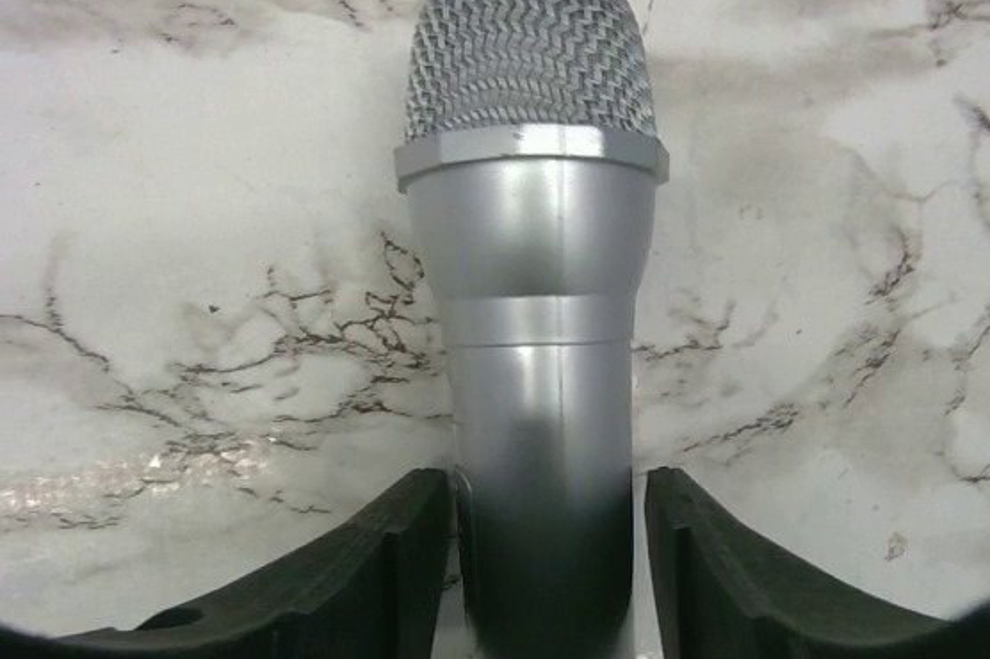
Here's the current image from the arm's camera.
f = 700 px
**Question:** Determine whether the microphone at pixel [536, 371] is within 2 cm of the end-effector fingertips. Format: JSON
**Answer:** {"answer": false}

